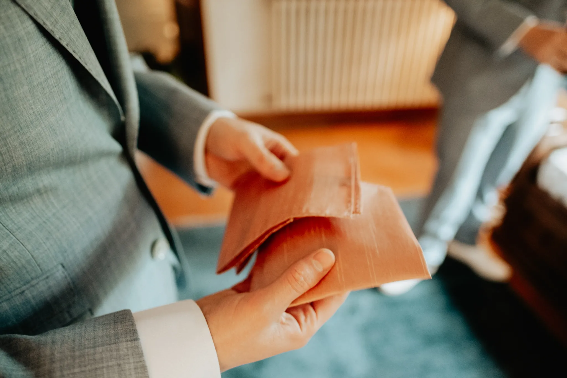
1. How far is the point at (332, 196) from me, looking through this camera? Roughly is fine.
I'd say 378 mm.
2. Can you tell how far the suit sleeve cuff at (201, 147) is from the camera? Roughly is fine.
Looks like 483 mm.
3. i need the depth for the point at (9, 20)
Roughly is fine.
281 mm from the camera.
4. Report the depth value at the point at (2, 114). Roughly is fine.
Approximately 283 mm.
5. how far away is the point at (87, 113) from the camera in this shot
Roughly is fine.
About 347 mm from the camera.
6. How far apart are the point at (9, 20) and the suit sleeve cuff at (201, 147) in real space, point to point? Roughly is fine.
They're about 232 mm apart.
7. Find the distance between the point at (332, 196) and the point at (2, 114). Roughly is fine.
Looks like 265 mm.
